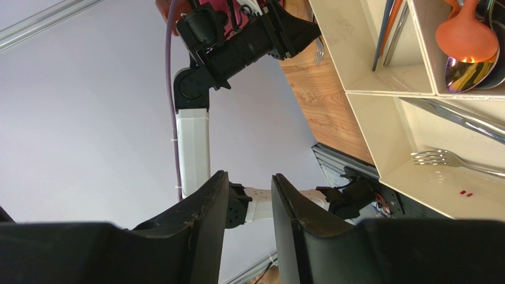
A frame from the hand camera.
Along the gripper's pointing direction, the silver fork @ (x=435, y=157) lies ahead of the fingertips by 0.139 metres.
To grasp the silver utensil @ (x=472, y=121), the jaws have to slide right.
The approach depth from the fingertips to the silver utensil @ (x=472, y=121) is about 0.120 metres.
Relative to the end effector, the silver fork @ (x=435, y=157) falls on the right.
